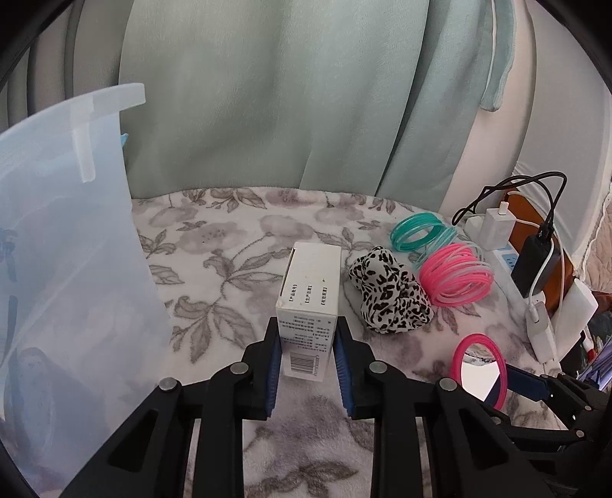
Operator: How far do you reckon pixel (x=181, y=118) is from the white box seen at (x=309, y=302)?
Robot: ~27.1 centimetres
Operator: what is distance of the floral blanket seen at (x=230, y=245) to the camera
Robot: ~22.9 centimetres
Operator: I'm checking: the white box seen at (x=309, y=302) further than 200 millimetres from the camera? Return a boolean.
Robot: false
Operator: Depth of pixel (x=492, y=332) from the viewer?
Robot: ~16.9 centimetres
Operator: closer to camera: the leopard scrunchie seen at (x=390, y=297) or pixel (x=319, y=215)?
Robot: the leopard scrunchie seen at (x=390, y=297)
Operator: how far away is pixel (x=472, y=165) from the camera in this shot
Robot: ~28.1 centimetres
